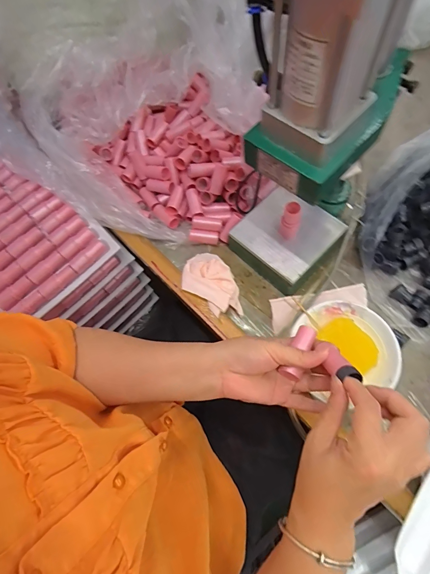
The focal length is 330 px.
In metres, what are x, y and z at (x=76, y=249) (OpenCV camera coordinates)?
(-0.209, -0.057, 0.494)

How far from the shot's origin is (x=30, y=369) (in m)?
0.255

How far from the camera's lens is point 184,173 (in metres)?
0.535

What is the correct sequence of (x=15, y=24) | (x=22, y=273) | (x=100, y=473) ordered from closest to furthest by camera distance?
(x=100, y=473), (x=22, y=273), (x=15, y=24)

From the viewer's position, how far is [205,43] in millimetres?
550

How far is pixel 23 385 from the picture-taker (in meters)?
0.249

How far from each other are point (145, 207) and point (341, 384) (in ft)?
1.398

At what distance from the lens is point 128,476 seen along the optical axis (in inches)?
10.23

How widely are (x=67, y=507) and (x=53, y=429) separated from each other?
0.050 m

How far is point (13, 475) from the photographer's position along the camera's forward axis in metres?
0.194

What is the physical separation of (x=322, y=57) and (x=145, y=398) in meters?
0.335

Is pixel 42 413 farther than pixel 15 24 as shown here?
No

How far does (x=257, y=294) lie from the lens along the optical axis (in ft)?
1.602

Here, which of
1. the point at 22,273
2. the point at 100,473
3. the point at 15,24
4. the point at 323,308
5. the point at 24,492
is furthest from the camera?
the point at 15,24

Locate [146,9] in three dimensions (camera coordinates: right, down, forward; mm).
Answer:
(-104, -417, 490)

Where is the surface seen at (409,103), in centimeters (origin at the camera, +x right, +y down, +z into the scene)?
(35.0, -32.9, 58.6)

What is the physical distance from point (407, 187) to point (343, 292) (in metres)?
0.170

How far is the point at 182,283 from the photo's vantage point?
473mm

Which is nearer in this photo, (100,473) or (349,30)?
(349,30)

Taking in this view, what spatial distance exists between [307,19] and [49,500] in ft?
1.127

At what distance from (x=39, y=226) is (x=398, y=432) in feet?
1.765

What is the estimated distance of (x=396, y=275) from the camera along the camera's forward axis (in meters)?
0.475

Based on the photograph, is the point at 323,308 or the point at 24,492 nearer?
the point at 24,492
